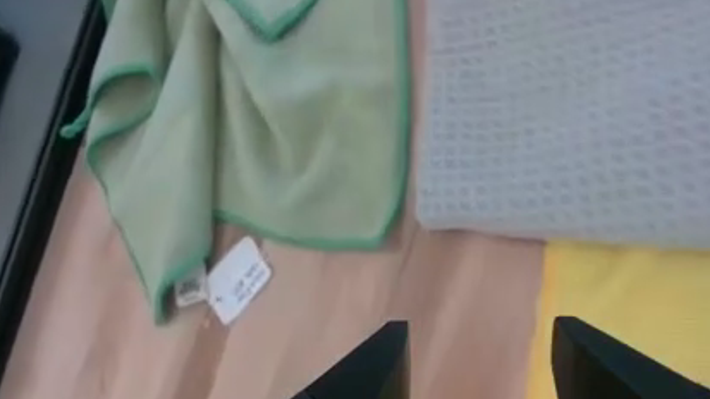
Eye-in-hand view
Operator: When the white tag at x=239, y=276 is dragged toward the photo's centre, which side of it leads, right or left?
Robot: Right
Operator: Of the two sideways gaps around the white tag at x=239, y=276, is the gap to the left border the smaller one?
Robot: Yes
